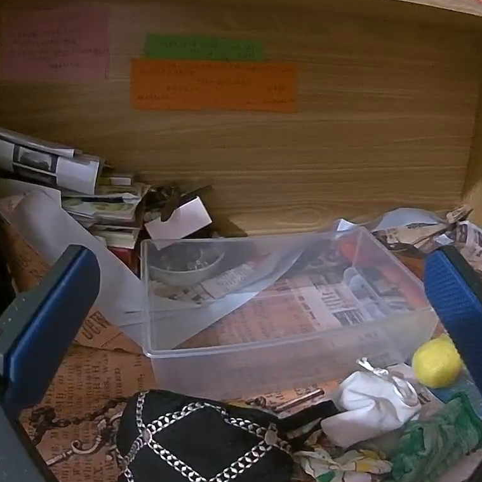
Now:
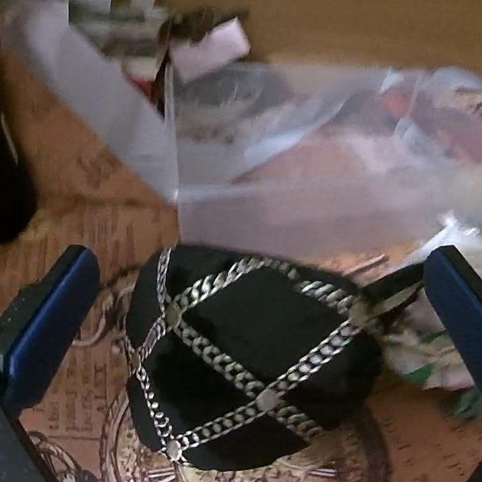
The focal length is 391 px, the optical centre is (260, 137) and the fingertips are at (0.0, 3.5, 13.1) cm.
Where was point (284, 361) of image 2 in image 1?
[219, 465]
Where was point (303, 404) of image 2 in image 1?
out of view
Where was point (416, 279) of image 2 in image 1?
[324, 413]
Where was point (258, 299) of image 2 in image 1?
[201, 427]
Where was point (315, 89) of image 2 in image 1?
[272, 247]
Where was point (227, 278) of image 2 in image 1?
[181, 414]
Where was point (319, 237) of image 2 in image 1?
[272, 376]
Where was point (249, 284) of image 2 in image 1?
[195, 418]
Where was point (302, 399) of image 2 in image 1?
out of view
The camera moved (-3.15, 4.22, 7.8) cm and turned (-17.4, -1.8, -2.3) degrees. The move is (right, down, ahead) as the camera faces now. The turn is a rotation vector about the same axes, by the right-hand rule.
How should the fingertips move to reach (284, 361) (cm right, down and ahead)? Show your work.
Same point in image 1: (219, 465)
Lens distortion: too large to triangulate
Estimated depth ~ 12.3 cm
Right of the camera ~ 0.8 cm
Down from the camera ~ 8.0 cm
From the fingertips = (right, down, depth) - fingertips = (0.8, 8.0, 12.3) - (0.0, 3.5, 13.1) = (0.8, 4.5, -0.8) cm
Between the fingers? no
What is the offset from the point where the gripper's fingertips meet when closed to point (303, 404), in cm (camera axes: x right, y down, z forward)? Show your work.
Same point in image 1: out of view, so can't triangulate
Estimated depth ~ 11.9 cm
Right of the camera ~ 1.6 cm
Down from the camera ~ 9.9 cm
From the fingertips = (right, down, depth) - fingertips = (1.6, 9.9, 11.9) - (0.0, 3.5, 13.1) = (1.6, 6.4, -1.2) cm
Between the fingers? no
